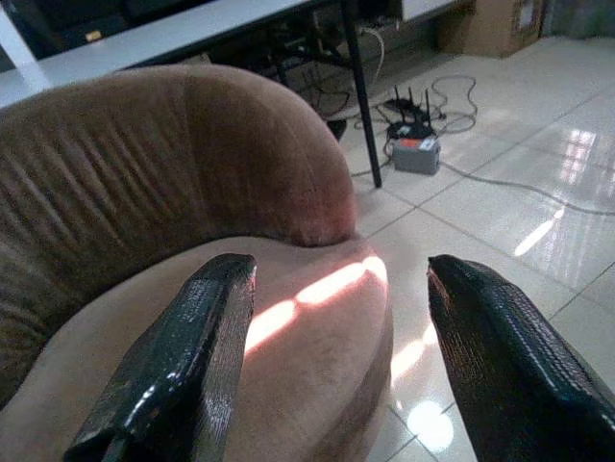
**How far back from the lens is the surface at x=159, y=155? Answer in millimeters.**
767 millimeters.

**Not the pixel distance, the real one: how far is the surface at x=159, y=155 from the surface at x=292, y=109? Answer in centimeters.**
28.1 centimeters.

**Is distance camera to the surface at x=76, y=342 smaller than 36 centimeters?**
No.

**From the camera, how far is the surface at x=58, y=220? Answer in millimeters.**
726 millimeters.

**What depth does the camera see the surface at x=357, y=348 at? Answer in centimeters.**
58.2 centimeters.

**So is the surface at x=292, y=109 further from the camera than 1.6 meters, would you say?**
No.

